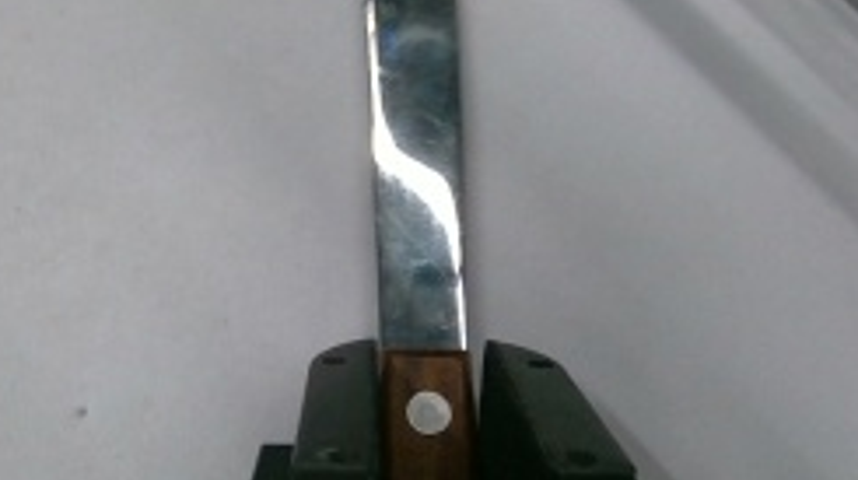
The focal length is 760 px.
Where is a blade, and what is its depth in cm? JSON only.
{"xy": [407, 12], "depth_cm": 10.9}
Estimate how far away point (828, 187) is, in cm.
11.9
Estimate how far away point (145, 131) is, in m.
0.12
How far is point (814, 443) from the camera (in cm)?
10.9
